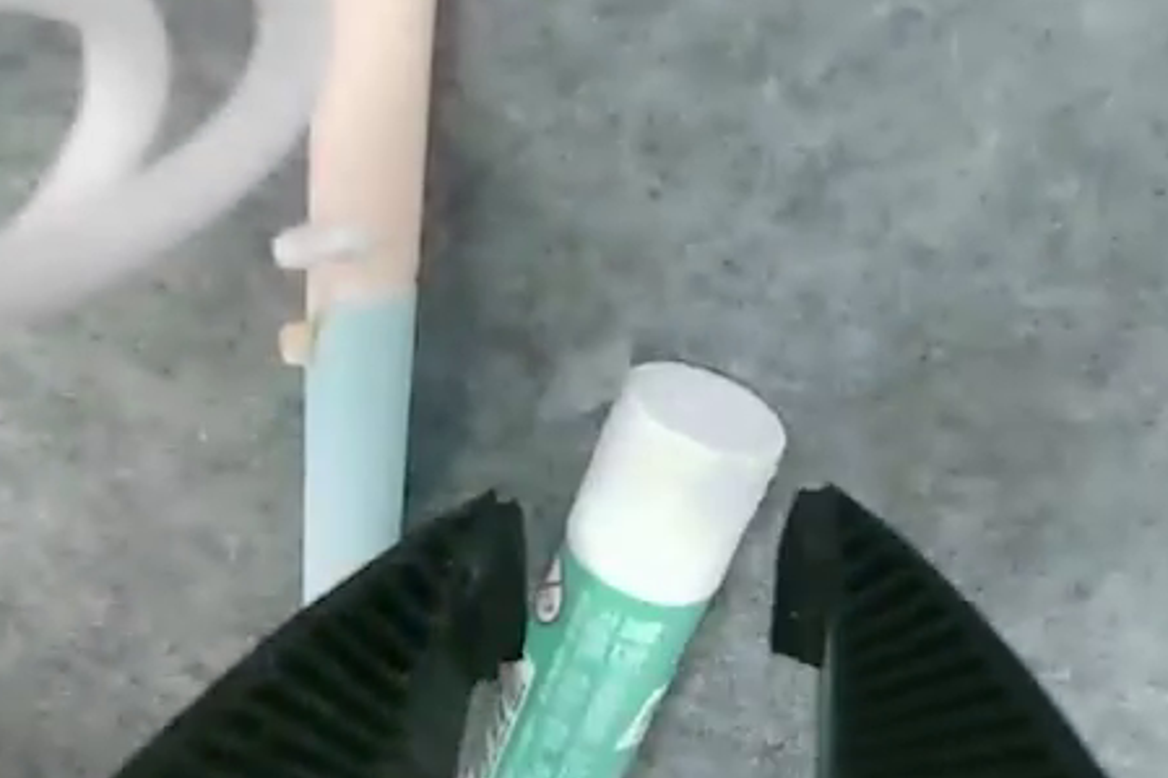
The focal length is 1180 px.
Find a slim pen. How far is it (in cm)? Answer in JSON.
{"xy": [368, 160], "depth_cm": 12.2}
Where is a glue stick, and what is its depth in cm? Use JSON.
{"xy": [610, 654], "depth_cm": 14.2}
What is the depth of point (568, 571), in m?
0.142
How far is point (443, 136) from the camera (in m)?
0.131
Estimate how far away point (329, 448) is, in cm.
13.9
